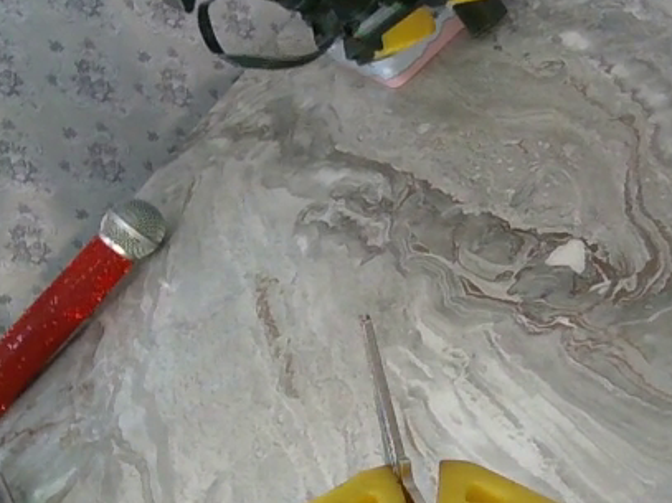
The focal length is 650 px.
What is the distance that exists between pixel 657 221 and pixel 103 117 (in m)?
0.612

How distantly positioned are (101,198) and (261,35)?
27.4cm

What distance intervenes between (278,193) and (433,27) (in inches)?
6.80

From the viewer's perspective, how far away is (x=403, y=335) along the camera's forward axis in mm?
335

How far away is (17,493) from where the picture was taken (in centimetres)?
47.4

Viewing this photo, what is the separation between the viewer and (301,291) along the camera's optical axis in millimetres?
416

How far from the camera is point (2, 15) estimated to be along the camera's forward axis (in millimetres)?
659

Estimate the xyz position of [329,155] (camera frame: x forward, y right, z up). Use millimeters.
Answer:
(505, -4, 74)

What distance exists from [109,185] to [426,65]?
408mm

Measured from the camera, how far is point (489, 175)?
1.221ft

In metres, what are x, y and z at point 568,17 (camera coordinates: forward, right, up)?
(0.424, 0.158, 0.160)

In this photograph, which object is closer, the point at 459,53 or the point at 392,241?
the point at 392,241

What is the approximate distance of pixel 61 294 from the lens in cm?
55.5

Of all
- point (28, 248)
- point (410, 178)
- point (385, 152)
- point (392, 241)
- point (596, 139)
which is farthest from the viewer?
point (28, 248)

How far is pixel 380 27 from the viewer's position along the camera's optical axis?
0.384m

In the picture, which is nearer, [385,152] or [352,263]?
[352,263]

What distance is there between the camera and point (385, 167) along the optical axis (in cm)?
44.6
